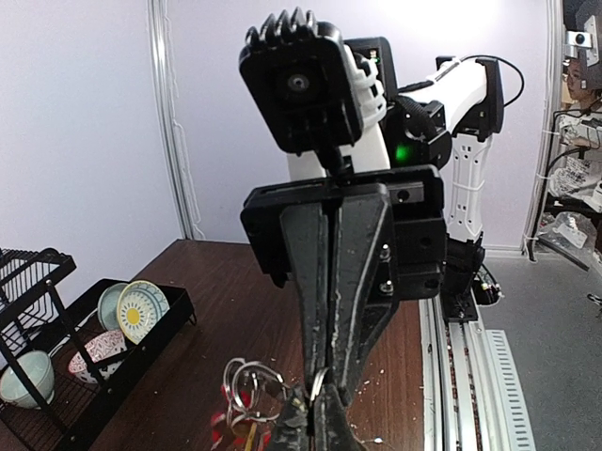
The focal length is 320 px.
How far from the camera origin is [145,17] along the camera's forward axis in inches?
26.15

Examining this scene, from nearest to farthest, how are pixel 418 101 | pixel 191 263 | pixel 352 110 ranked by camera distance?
pixel 352 110 → pixel 418 101 → pixel 191 263

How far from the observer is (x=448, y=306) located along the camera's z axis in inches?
22.52

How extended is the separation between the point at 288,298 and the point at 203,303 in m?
0.183

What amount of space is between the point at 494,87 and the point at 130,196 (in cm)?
82.5

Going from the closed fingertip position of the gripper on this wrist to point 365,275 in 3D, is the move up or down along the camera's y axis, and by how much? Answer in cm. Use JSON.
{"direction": "up", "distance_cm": 3.8}

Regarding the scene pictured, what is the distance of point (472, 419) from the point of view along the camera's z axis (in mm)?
356

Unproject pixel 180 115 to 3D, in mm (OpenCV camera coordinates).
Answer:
(-379, -348, 825)

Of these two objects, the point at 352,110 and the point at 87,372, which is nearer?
the point at 352,110

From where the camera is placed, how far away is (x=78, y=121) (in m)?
0.544

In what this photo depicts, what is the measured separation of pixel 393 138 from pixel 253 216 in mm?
143

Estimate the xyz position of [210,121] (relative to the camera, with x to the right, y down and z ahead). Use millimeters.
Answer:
(-279, -315, 815)

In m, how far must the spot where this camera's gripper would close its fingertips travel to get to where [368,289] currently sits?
0.042

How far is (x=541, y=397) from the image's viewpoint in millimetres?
353

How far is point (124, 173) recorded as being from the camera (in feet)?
2.315

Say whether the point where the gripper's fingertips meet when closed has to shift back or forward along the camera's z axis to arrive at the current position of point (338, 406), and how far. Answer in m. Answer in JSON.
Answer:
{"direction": "back", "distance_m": 0.017}

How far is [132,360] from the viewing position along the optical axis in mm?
414

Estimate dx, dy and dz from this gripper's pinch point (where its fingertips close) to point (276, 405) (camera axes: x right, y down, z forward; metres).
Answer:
(-0.051, 0.196, 0.320)

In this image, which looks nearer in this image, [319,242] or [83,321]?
[319,242]

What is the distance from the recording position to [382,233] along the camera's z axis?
122 millimetres

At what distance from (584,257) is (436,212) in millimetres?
865

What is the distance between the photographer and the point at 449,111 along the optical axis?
0.282 meters

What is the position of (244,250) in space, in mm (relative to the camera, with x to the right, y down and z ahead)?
(-180, 43, 848)

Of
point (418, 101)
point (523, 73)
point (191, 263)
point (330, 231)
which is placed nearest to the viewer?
point (330, 231)

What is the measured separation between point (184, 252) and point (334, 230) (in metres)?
0.813

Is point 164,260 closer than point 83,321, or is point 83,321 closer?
point 83,321

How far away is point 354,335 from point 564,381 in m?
0.527
